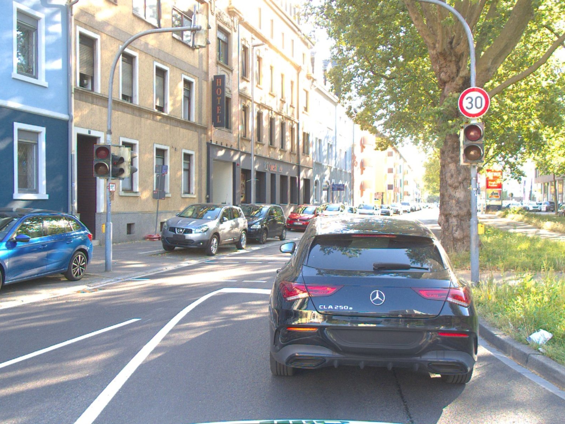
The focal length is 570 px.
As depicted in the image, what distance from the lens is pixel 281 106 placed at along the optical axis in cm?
4072

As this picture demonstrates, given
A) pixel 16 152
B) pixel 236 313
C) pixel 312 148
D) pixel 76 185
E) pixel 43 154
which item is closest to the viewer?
pixel 236 313

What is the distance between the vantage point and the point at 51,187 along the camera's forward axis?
17.9 meters

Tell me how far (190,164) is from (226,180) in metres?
4.99

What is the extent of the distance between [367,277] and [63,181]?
1607 centimetres

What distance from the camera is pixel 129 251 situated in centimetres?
1849

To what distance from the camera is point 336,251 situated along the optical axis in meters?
4.67

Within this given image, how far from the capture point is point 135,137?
73.5ft

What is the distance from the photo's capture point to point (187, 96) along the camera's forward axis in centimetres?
2734

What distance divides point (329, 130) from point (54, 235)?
45577mm

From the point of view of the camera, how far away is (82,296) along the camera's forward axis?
419 inches

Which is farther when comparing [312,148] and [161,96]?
[312,148]

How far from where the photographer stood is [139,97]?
22735mm

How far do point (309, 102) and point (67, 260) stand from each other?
37572 millimetres

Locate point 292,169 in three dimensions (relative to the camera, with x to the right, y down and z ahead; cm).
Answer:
(73, -309, 4302)

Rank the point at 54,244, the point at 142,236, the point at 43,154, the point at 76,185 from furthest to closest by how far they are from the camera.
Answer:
the point at 142,236, the point at 76,185, the point at 43,154, the point at 54,244

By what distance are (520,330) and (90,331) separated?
5359mm

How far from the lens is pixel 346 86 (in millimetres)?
31510

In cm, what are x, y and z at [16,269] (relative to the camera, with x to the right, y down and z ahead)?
(-502, 104, 1071)

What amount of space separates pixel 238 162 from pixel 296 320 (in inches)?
1106

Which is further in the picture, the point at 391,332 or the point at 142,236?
the point at 142,236

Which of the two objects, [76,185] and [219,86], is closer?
[76,185]

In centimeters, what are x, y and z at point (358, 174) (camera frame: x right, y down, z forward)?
(976, -462, 7358)
